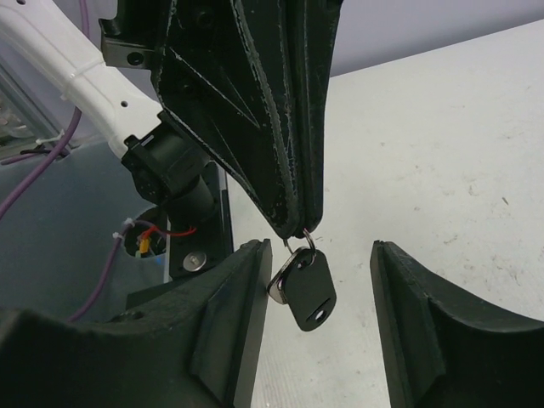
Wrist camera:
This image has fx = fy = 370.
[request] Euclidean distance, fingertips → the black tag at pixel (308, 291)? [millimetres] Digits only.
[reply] 17
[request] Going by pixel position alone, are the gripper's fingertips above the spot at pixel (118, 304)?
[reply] yes
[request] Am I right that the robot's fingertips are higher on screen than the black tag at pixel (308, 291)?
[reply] yes
